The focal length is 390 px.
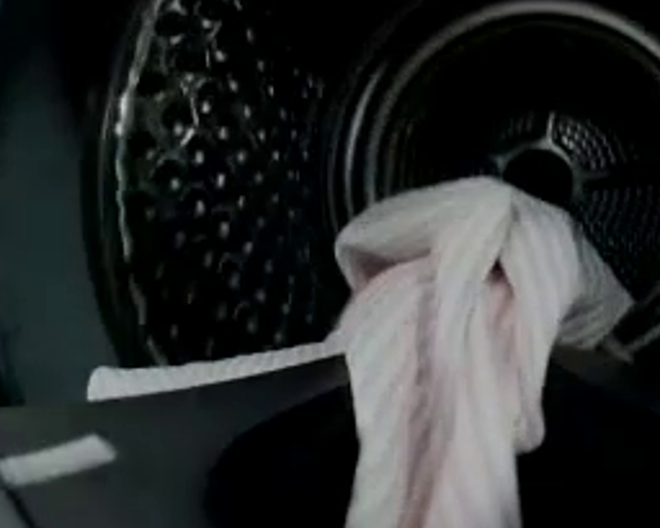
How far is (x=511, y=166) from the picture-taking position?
1.392 feet

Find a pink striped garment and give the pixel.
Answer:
[442, 400]

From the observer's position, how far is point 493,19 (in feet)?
1.202

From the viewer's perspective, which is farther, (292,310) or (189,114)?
(292,310)

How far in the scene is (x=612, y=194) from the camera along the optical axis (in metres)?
0.362

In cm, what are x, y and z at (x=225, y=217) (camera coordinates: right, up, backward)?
(-10.2, 4.2, -39.5)

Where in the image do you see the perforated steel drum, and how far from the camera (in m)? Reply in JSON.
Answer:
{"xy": [223, 145], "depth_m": 0.374}

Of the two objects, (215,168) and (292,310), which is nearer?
(215,168)

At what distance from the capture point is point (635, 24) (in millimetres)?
279

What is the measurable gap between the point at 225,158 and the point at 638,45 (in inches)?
18.38

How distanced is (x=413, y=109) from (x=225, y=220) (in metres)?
0.260

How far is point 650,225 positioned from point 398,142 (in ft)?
1.088

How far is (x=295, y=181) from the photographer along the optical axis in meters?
0.478

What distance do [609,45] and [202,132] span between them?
44.7 centimetres

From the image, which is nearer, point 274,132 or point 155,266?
point 155,266

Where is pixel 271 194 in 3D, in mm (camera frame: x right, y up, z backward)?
(-66, 75, -448)

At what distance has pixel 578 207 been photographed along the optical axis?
388 millimetres

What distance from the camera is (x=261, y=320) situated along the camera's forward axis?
420mm

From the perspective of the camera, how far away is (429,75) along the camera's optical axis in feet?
1.422
